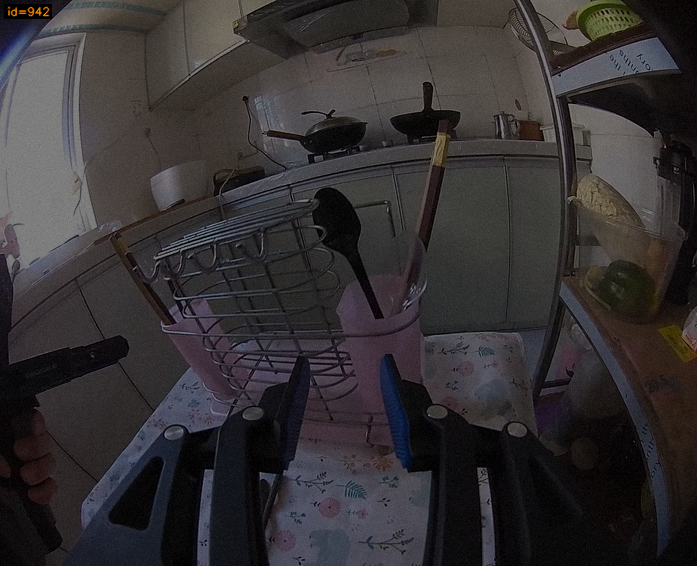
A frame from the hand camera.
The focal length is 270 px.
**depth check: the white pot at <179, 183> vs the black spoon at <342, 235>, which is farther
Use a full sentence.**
In this photo, of the white pot at <179, 183> and the black spoon at <342, 235>, the more distant one is the white pot.

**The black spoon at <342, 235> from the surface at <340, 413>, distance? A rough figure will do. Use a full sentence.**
From the black spoon at <342, 235> to the surface at <340, 413> it is 6 inches.

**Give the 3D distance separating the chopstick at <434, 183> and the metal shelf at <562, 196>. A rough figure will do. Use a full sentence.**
Taking depth into account, the chopstick at <434, 183> and the metal shelf at <562, 196> are 16 inches apart.

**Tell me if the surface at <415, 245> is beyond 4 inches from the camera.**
yes

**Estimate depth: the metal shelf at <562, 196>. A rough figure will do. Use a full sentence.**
From the viewpoint of this photo, the metal shelf at <562, 196> is 14 inches away.

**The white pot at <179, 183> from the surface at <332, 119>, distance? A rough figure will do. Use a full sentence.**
The direct distance between the white pot at <179, 183> and the surface at <332, 119> works out to 31 inches.

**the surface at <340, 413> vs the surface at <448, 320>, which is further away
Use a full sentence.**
Between the surface at <340, 413> and the surface at <448, 320>, the greater distance from the camera belongs to the surface at <448, 320>.

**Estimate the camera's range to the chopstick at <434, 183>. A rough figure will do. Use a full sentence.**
The chopstick at <434, 183> appears at a camera distance of 6 inches.

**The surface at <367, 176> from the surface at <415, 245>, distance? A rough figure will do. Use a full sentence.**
Measured in 3D, the distance from the surface at <367, 176> to the surface at <415, 245> is 32 inches.

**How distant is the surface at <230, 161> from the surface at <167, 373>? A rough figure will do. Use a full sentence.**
The Euclidean distance from the surface at <167, 373> to the surface at <230, 161> measures 55 inches.

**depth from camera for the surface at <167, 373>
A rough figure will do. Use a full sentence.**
From the lens, the surface at <167, 373> is about 31 inches away.

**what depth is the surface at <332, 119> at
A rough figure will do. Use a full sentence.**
The camera's distance to the surface at <332, 119> comes out to 40 inches.

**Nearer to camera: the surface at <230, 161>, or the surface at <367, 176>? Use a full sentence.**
Of the surface at <230, 161> and the surface at <367, 176>, nearest the camera position is the surface at <367, 176>.

